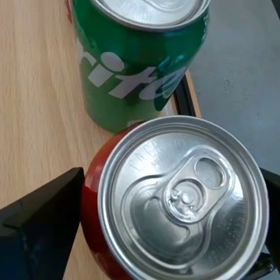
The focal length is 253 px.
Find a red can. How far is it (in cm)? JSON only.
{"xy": [123, 257], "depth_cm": 7.1}
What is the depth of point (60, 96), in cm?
21.7
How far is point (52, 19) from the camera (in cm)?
23.9
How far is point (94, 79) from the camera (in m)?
0.14
